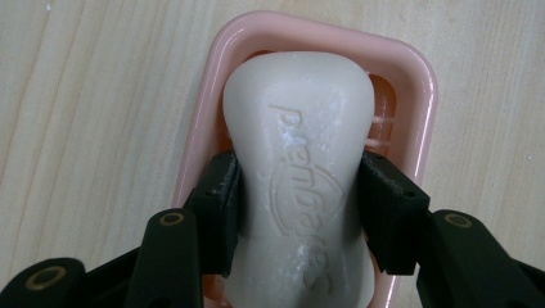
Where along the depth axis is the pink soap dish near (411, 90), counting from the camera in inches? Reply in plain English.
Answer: About 4.0in from the camera.
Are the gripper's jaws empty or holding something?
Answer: Holding something
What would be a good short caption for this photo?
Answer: Robot gripper grasping a white soap bar
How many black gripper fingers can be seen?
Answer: Two
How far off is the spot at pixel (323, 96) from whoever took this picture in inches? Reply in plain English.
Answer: Its depth is about 3.0in.
